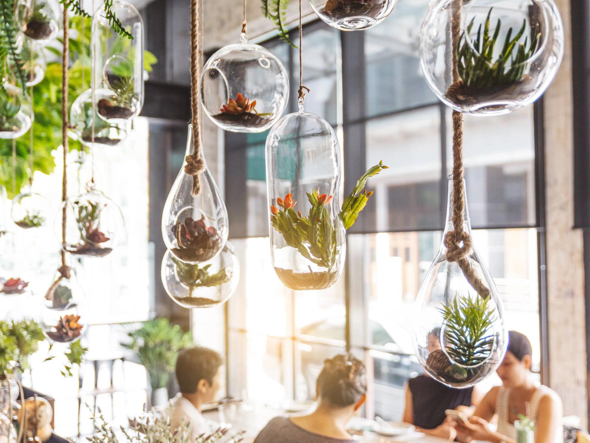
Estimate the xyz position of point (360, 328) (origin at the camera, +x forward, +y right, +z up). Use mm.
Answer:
(4327, 475, -778)

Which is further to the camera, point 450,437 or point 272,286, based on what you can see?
point 272,286

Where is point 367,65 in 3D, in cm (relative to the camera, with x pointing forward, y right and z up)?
(411, 50, 108)

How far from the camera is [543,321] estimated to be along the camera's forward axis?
3.10 m

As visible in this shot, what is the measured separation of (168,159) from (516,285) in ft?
11.1

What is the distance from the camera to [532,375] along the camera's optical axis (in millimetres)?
3201

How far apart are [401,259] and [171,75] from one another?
8.75 ft

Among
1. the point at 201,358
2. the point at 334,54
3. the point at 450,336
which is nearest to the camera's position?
the point at 450,336

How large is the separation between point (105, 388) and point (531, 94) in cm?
525

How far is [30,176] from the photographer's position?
5.94 ft

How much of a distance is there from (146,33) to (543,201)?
148 inches

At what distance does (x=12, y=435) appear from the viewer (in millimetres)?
1713

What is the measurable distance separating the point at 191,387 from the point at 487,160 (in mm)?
2029

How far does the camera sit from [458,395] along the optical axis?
3.37 metres

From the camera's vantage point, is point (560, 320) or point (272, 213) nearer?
point (272, 213)

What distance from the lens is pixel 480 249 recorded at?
4.00m

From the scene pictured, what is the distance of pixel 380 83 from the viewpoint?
13.2 ft

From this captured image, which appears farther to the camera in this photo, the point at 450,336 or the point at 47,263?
the point at 47,263

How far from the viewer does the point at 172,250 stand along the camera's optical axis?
0.82 m

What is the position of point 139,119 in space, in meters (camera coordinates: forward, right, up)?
(5.30, -1.39, 0.91)

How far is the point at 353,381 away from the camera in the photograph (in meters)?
2.27

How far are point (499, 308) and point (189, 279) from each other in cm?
48

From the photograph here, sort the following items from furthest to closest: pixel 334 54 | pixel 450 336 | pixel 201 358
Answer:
pixel 334 54, pixel 201 358, pixel 450 336
